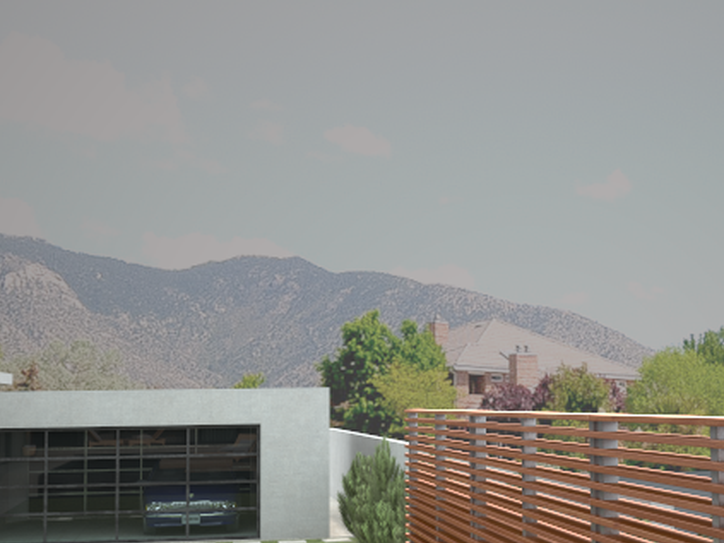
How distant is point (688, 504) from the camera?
6057 mm

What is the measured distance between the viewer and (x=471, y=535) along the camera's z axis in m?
11.3

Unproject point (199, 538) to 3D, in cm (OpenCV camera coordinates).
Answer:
(-294, 490, 2826)

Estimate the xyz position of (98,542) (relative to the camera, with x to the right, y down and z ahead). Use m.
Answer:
(-4.72, 4.89, 28.08)

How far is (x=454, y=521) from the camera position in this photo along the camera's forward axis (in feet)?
39.0

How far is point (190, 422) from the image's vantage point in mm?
28305

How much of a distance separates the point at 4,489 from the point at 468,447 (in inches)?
723

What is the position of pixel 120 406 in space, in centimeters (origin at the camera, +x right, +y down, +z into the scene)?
(-435, 246, 2820)

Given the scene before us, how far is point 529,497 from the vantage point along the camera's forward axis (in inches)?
361

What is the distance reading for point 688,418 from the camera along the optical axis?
6061 millimetres

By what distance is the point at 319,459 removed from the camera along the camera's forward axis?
93.4 feet

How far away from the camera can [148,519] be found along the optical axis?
2822cm

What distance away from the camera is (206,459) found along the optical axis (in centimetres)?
2841

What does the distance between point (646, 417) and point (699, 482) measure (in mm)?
754
